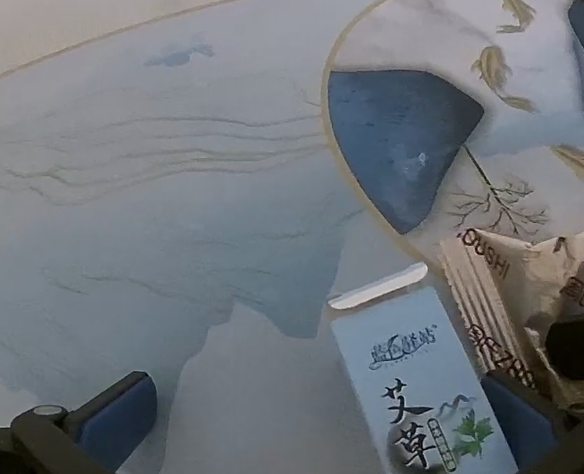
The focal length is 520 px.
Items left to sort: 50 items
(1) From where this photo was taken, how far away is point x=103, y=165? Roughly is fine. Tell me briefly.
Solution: About 21 centimeters from the camera.
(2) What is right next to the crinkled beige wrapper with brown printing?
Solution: A light blue box with dark Chinese characters is right next to the wrapper.
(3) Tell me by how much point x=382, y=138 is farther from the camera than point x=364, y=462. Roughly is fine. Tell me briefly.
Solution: Roughly 7 centimeters farther from the camera.
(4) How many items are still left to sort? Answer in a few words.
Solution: 50 items
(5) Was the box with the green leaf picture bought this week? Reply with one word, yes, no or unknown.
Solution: Unknown
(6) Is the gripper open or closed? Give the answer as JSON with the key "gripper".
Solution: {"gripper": "open"}
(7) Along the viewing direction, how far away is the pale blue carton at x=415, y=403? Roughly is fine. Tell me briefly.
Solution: It's about 12 centimeters away.
